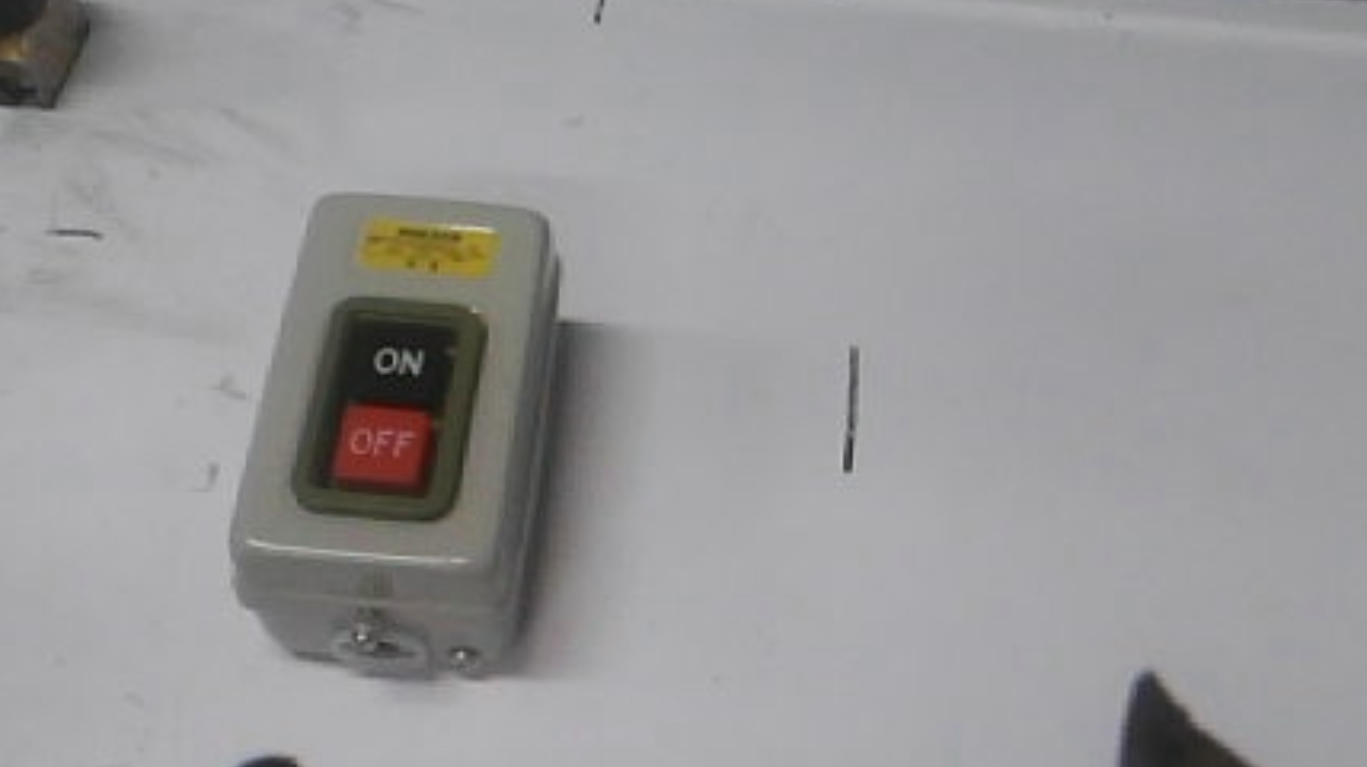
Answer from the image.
1. how long the grey switch box is?
0.106 meters
2. How wide does the hand have to open to take the grey switch box?
0.060 meters
3. What's the z-distance of the grey switch box from the camera?
0.316 meters
